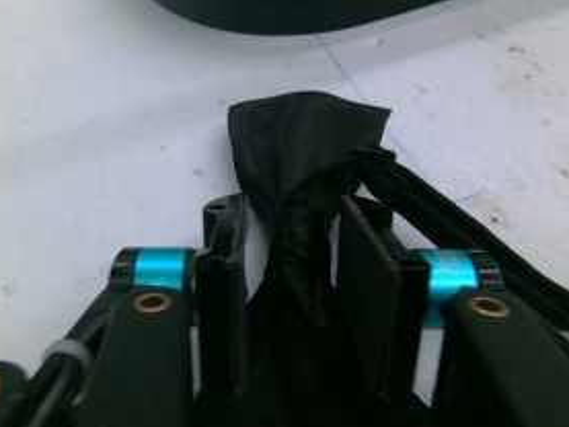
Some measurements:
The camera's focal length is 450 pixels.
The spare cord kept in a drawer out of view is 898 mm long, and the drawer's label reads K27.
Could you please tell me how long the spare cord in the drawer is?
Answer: 898 mm
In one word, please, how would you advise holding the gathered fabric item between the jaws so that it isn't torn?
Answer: Gently
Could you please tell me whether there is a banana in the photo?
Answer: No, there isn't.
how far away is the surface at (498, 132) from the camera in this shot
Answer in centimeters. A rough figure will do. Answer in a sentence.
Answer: The distance from the camera to the surface at (498, 132) comes out to 15 centimeters.
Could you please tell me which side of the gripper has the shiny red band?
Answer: Neither side has a red band; the shiny bands on both sides are bright blue.
